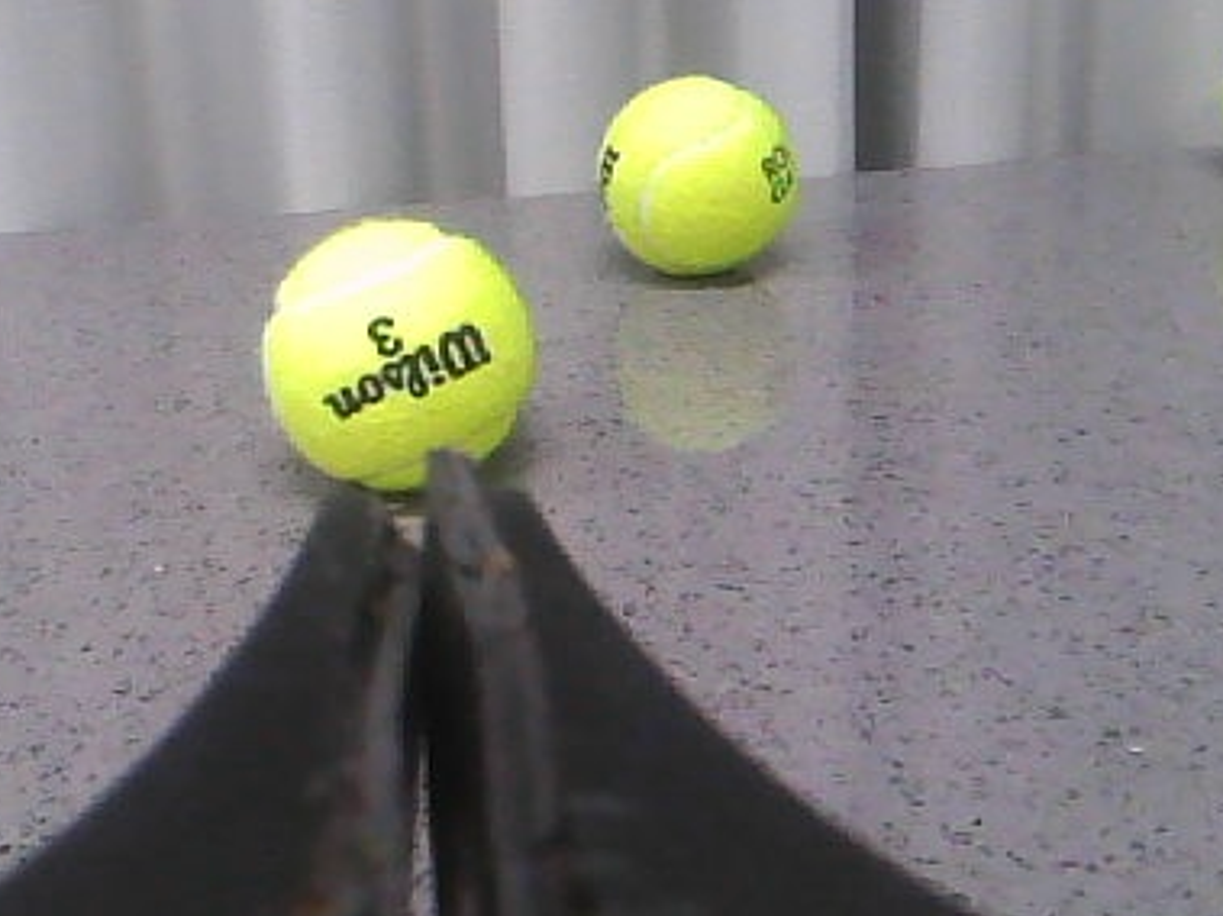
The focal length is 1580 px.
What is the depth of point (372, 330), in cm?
37.3
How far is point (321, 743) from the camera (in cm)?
8.1
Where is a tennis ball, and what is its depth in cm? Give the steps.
Pixel: (401, 330)
Edges: (273, 409), (517, 292)
Size in the image = √((517 − 273)² + (409 − 292)²) = 271 px
Physical size ≈ 6.7 cm
Distance = focal length × physical size ÷ size in the image = 1580 × 6.7 ÷ 271 = 39.1 cm
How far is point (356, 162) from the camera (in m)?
0.68
